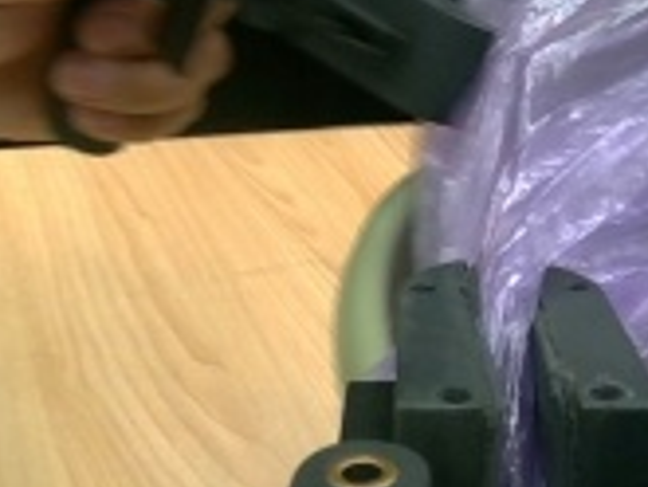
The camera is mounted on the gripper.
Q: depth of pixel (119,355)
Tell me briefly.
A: Somewhere near 42.5cm.
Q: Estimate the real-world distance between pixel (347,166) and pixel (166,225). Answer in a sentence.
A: I'd say 15.3cm.
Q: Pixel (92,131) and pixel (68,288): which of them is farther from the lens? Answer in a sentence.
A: Pixel (68,288) is more distant.
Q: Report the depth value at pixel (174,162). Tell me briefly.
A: Close to 57.9cm.
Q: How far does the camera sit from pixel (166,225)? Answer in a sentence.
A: It's roughly 51.9cm from the lens.
